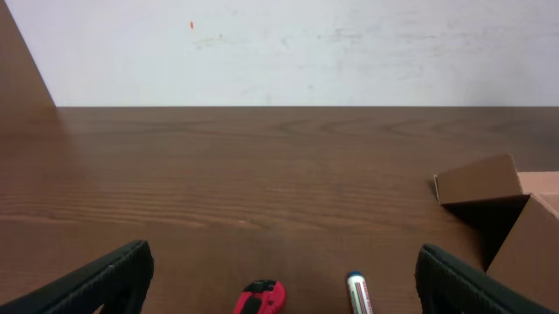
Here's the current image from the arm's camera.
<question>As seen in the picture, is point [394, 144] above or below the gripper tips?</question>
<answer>above</answer>
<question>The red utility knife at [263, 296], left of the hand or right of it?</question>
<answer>left</answer>
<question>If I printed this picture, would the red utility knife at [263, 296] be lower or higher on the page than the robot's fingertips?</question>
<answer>lower</answer>
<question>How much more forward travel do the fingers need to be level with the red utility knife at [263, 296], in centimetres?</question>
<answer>9.6 cm</answer>
